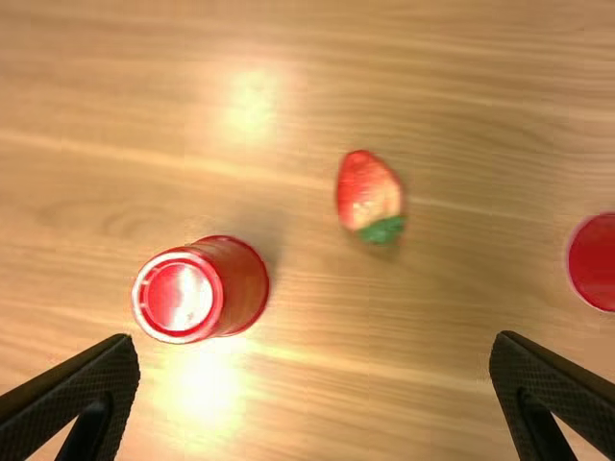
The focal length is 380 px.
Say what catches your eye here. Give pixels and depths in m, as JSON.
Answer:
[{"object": "strawberry", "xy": [370, 197], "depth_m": 0.309}]

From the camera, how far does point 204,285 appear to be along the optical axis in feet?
0.802

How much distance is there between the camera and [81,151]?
0.367 metres

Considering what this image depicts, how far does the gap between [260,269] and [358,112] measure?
178 millimetres

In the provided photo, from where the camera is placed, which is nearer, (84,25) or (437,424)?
(437,424)

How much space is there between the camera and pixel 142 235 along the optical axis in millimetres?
360

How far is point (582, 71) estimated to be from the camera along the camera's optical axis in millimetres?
366

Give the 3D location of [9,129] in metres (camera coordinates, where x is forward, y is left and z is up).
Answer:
(0.369, 0.300, 0.099)

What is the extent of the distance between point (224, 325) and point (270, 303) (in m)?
0.093

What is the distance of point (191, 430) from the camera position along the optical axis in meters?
0.346

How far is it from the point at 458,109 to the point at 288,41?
18.1 cm

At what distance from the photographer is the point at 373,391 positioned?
34.7cm

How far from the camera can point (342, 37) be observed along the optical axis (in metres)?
0.372

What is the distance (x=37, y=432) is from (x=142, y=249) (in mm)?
325

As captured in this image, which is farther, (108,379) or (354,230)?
(354,230)

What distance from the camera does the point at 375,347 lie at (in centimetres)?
35.0

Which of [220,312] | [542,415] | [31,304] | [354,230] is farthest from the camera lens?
[31,304]

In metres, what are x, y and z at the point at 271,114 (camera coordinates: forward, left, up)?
(0.367, 0.038, 0.112)
